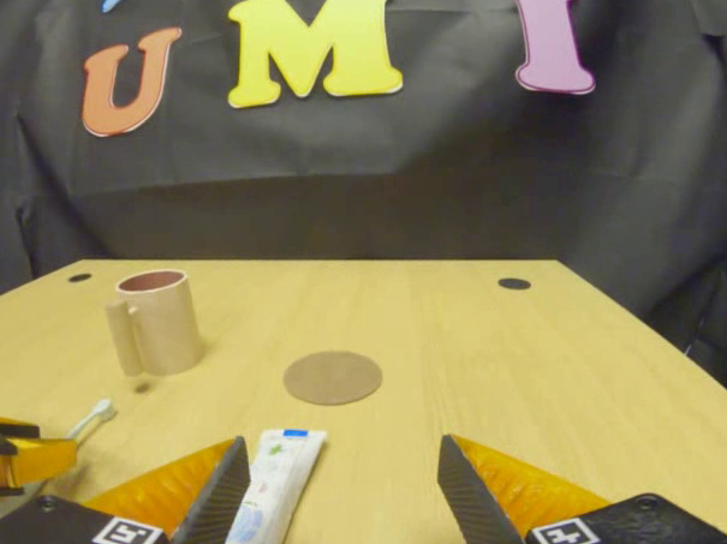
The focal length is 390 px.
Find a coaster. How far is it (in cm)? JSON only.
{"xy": [332, 378], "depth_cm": 33.5}
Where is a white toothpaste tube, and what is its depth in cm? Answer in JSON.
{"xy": [290, 447], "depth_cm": 22.2}
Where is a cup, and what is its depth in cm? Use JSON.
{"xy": [150, 312], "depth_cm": 31.9}
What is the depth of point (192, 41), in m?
0.68
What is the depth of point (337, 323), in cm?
45.0
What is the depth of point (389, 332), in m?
0.42
